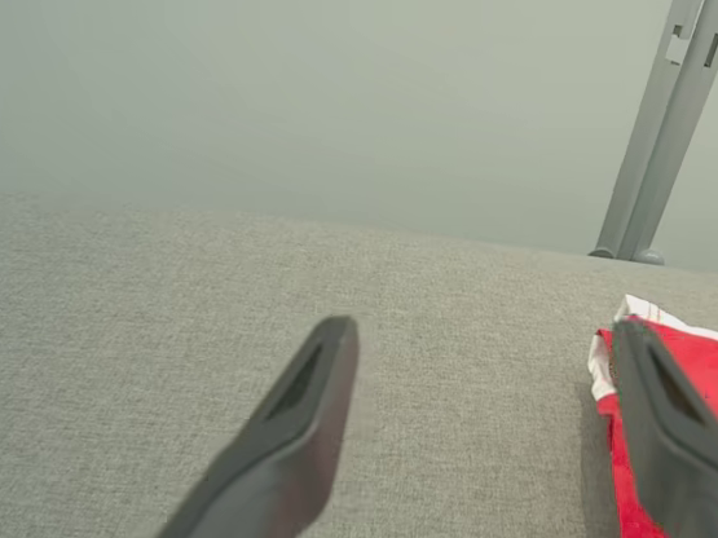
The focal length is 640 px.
* **the spot at [454, 442] distance from lens (centimeters):** 25.9
* **distance from camera to the spot at [140, 260] (centimeters):** 37.4
* **camera depth of the spot at [457, 480] (centimeters):** 24.3
* **the spot at [135, 431] ↔ the spot at [364, 503] distance (centimeters):** 9.6
* **depth gap the spot at [717, 294] vs the spot at [364, 503] (centimeters):** 18.1
* **the spot at [67, 515] observed depth (centimeters):** 22.4
* **depth reading for the spot at [135, 431] (centimeters):** 25.9
* **the spot at [140, 260] to the spot at [67, 515] straight line (centimeters):** 17.5
